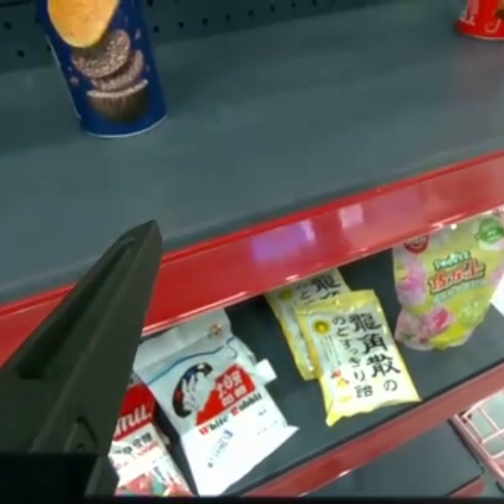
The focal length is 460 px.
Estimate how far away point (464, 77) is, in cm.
39.2
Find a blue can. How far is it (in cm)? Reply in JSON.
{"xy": [98, 34], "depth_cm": 28.2}
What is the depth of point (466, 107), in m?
0.354
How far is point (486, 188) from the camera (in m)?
0.324
